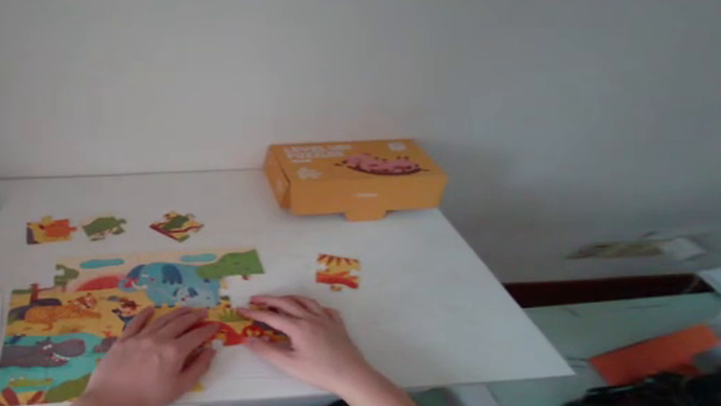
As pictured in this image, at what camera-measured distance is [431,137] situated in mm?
960

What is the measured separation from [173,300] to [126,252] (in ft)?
0.368

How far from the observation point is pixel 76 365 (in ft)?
1.180

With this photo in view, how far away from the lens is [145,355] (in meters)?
0.354

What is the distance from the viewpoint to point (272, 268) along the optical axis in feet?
1.833

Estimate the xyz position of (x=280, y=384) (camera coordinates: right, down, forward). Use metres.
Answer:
(-0.072, 0.249, 0.439)

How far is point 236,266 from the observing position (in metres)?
0.541

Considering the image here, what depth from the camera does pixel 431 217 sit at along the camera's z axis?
726 mm

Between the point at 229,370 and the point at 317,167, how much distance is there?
38.9 centimetres

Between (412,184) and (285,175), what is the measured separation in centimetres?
18.6

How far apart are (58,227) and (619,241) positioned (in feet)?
4.510

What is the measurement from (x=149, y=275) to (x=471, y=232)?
34.53 inches

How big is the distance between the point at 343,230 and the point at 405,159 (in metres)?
0.177

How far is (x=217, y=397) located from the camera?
1.286 ft

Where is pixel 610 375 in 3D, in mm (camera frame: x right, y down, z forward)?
(382, 384, 907)

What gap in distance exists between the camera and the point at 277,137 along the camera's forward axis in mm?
728

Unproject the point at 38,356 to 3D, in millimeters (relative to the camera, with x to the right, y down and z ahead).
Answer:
(-312, 209, 350)

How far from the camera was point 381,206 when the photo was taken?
698 mm
